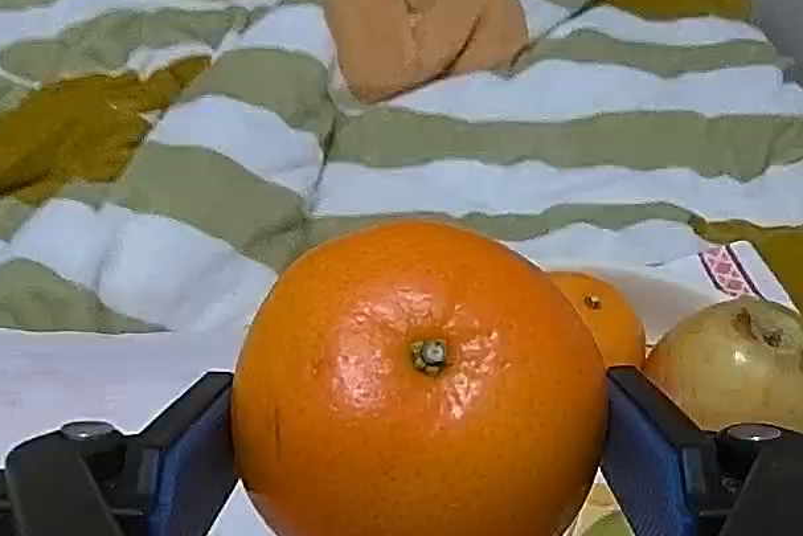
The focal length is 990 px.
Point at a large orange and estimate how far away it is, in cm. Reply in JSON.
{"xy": [420, 393], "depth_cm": 12.5}
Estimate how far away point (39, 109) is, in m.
0.757
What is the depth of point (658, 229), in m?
0.701
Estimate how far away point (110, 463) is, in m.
0.107
